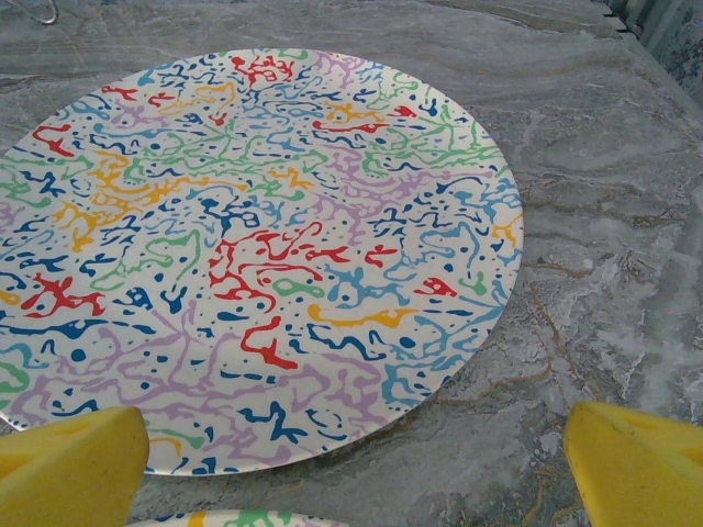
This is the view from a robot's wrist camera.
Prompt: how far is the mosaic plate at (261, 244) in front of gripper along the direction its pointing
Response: Something like 10.7 centimetres.

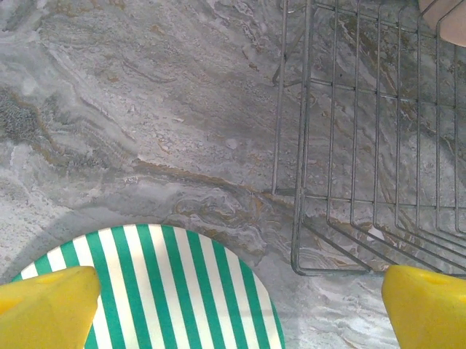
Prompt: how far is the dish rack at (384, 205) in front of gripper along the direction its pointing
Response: Something like 19.5 centimetres.

